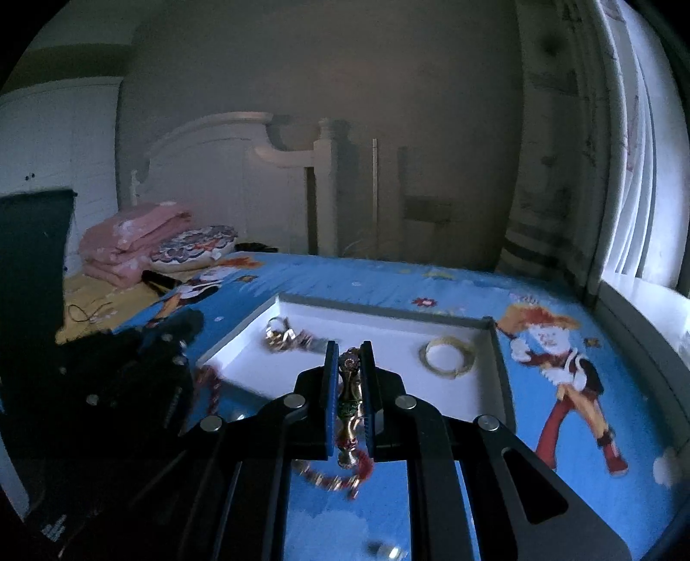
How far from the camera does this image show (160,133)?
3.710 ft

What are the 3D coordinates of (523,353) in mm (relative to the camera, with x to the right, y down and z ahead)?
(225, 87, 278)

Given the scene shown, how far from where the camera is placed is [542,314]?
35.6 cm

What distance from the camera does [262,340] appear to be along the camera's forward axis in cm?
31.9

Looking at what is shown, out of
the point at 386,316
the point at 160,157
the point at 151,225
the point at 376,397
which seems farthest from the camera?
the point at 160,157

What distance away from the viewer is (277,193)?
3.480 feet

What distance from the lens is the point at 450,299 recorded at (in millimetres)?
420

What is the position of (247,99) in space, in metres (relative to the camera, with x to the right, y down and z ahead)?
(-0.461, -0.858, 0.945)

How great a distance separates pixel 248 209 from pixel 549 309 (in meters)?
1.179

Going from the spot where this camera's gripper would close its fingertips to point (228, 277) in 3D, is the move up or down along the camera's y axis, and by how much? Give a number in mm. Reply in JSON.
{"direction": "up", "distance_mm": 53}

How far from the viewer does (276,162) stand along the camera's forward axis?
1007 mm

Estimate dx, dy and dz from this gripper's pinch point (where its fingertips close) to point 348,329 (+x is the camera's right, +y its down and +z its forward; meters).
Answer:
(0.000, 0.020, 0.209)

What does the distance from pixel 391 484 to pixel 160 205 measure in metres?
1.445

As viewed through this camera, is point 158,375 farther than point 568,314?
No

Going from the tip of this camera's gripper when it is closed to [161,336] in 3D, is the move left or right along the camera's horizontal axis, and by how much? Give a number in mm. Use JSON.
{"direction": "left", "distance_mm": 108}

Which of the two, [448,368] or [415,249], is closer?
[448,368]

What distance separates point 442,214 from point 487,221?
0.574 ft

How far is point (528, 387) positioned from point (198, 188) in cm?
147.7

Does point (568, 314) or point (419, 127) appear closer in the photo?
point (568, 314)

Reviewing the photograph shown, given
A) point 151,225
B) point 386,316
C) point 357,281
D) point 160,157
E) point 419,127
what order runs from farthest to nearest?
point 160,157
point 151,225
point 419,127
point 357,281
point 386,316

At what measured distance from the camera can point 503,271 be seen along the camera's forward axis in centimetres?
68.1

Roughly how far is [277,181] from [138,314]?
834 millimetres

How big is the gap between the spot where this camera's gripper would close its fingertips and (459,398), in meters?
0.162

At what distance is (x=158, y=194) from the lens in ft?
4.151

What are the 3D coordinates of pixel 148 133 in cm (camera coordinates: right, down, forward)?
(-129.0, -98.8, 114.9)

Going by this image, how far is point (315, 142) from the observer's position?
90.5 cm

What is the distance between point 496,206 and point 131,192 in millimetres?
2201
